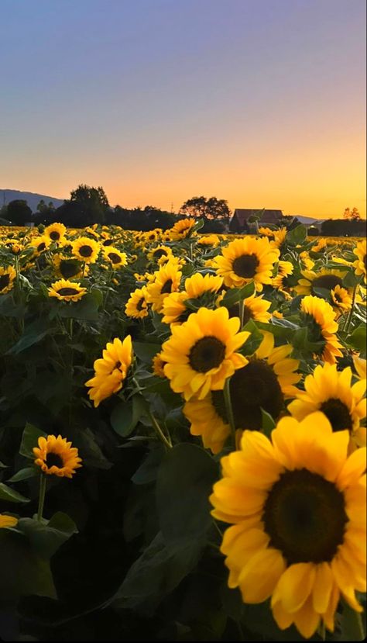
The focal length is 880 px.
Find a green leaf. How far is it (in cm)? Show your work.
Position in the image: (185, 493)
Endpoints: (181, 541), (189, 444)
Span in the image = √((189 − 181)² + (541 − 444)²) = 97 px
Real span ≈ 13.0 cm
Distance from the camera = focal length × real span / span in the image = 880 × 13.0 / 97 = 117.9 cm
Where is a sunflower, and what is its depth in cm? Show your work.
Position in the image: (247, 395)
Endpoints: (193, 434), (292, 349)
Span in the image = √((292 − 193)² + (434 − 349)²) = 130 px
Real span ≈ 19.1 cm
Distance from the camera = focal length × real span / span in the image = 880 × 19.1 / 130 = 129.3 cm
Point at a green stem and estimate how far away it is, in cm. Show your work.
Position in the image: (229, 410)
Endpoints: (227, 378), (234, 450)
Span in the image = √((234 − 227)² + (450 − 378)²) = 72 px
Real span ≈ 10.0 cm
Distance from the camera = focal length × real span / span in the image = 880 × 10.0 / 72 = 122.2 cm
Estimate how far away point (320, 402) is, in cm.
115.2
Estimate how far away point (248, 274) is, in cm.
174.2
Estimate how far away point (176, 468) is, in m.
1.175
